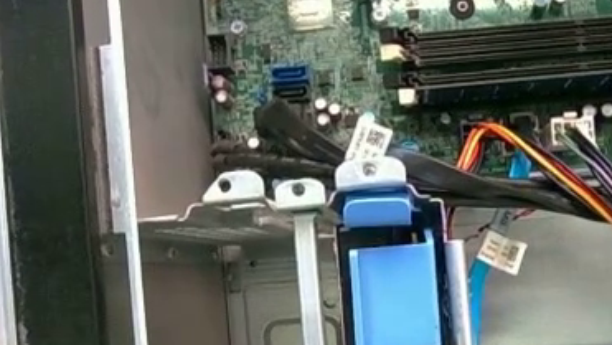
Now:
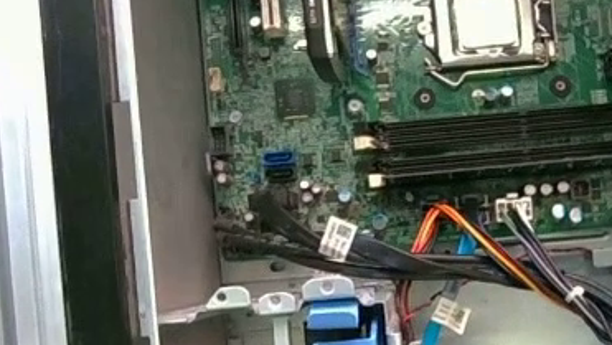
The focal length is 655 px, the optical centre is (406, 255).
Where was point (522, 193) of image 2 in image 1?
[580, 114]
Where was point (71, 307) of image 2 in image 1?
[15, 188]
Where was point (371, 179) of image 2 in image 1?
[402, 94]
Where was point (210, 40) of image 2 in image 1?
out of view
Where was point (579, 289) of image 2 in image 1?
out of view
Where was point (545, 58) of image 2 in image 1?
out of view
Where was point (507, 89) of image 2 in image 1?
out of view
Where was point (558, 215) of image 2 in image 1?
out of view
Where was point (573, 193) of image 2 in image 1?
out of view
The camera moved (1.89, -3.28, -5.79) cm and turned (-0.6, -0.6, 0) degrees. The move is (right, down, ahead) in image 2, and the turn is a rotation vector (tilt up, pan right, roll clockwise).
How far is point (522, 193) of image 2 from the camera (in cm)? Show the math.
Match in image 1: (580, 114)
Lens distortion: small
With the camera's turn undone = (580, 114) rotated by (0.6, 0.6, 0) degrees = (588, 106)
Disparity in y = 106 - 193 = -87 px
Pixels from centre = 106 - 255 = -149 px
Depth = (focal length * move down - pixels from centre * move ahead) / disparity = (655 * (-3.28) - (-149) * (-5.79)) / (-87) = (-2148.4 - 862.71) / (-87) = -3011.11 / (-87) = 34.6 cm
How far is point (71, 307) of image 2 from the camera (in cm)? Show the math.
Match in image 1: (15, 188)
Lens distortion: small
With the camera's turn undone = (15, 188) rotated by (0.6, 0.6, 0) degrees = (24, 181)
Disparity in y = 181 - 307 = -126 px
Pixels from centre = 181 - 255 = -74 px
Depth = (focal length * move down - pixels from centre * move ahead) / disparity = (655 * (-3.28) - (-74) * (-5.79)) / (-126) = (-2148.4 - 428.46) / (-126) = -2576.86 / (-126) = 20.5 cm
